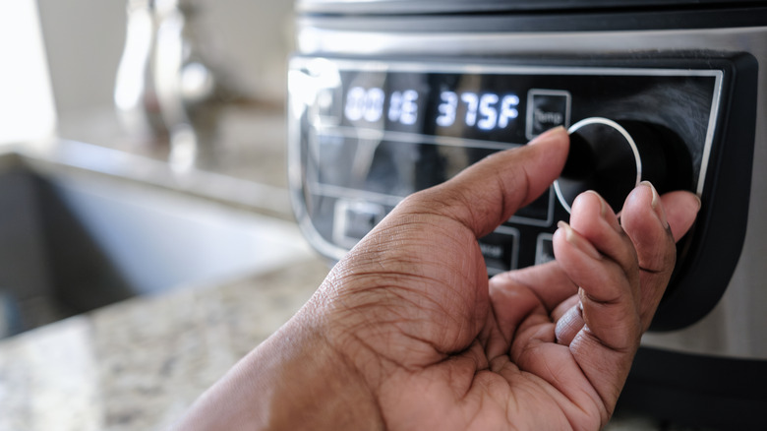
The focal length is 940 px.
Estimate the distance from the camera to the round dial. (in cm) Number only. 36.4
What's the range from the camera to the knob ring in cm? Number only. 36.2
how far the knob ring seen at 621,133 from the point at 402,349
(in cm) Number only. 12.0
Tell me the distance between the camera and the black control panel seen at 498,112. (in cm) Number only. 40.1
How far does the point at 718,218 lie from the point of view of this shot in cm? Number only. 35.8
